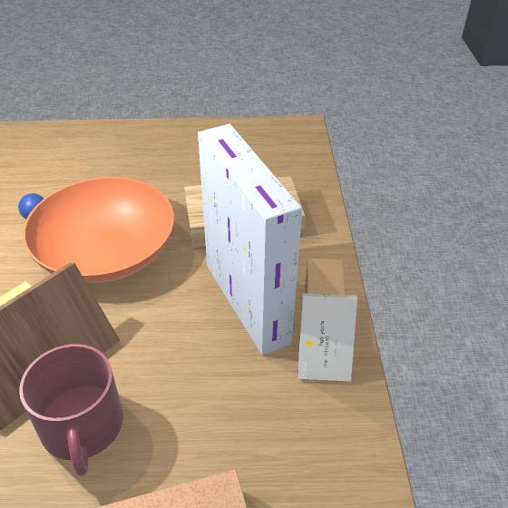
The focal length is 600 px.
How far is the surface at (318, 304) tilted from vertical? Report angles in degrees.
30°
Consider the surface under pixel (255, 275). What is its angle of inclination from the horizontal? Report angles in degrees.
90°
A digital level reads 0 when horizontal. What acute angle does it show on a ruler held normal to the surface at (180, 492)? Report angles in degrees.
90°
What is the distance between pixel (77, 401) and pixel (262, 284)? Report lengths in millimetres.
242 millimetres
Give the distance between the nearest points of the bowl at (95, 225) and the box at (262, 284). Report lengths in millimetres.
47 millimetres
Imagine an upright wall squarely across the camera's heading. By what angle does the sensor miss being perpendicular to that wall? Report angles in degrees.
46°
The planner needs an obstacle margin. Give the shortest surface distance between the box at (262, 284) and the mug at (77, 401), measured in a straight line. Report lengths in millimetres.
168 millimetres
